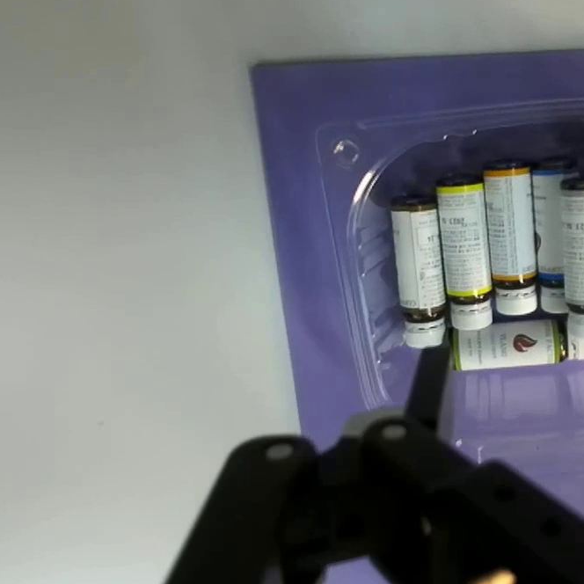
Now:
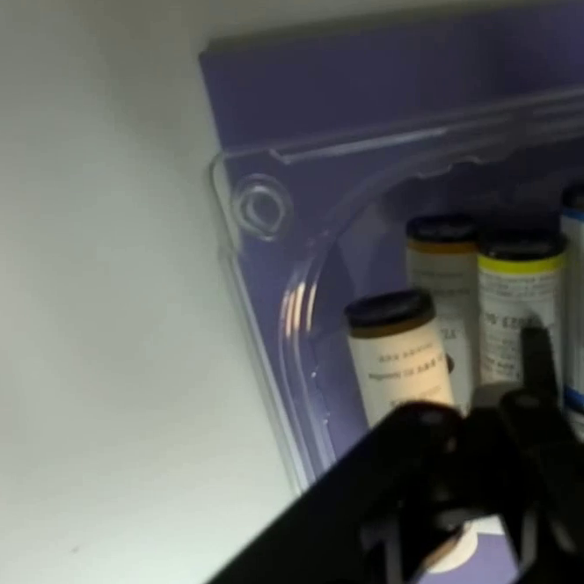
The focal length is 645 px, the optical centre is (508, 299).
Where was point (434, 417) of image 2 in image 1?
on the gripper
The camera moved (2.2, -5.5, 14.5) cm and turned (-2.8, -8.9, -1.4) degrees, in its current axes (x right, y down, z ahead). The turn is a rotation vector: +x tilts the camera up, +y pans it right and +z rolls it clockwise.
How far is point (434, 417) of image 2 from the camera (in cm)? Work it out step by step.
In image 1: it moves with the camera, so can't triangulate
Estimated depth: about 11.7 cm
